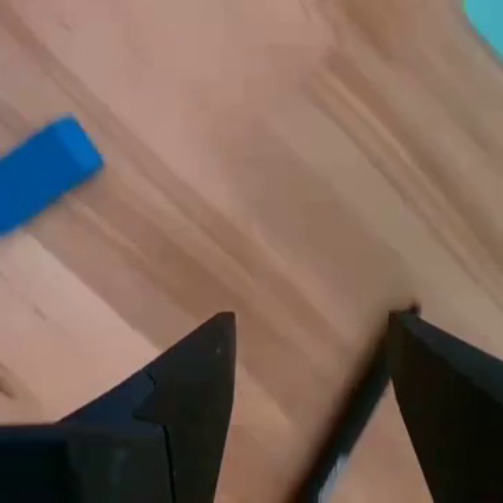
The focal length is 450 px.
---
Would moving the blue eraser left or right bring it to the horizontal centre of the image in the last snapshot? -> Right.
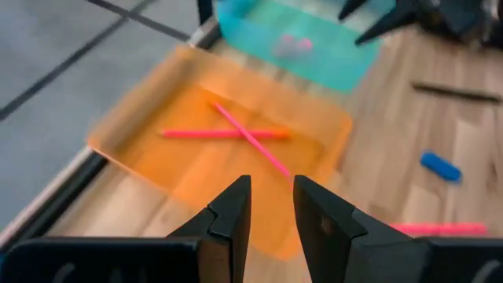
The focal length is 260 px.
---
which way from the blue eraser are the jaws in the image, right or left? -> Left.
